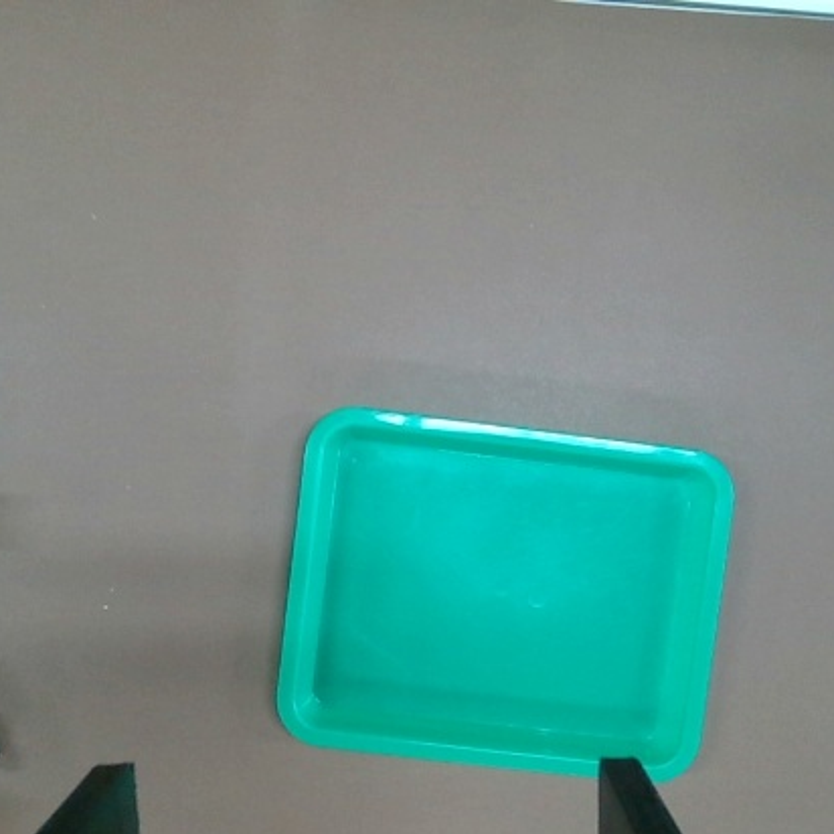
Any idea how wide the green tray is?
333 millimeters.
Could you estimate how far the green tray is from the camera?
629 millimeters.
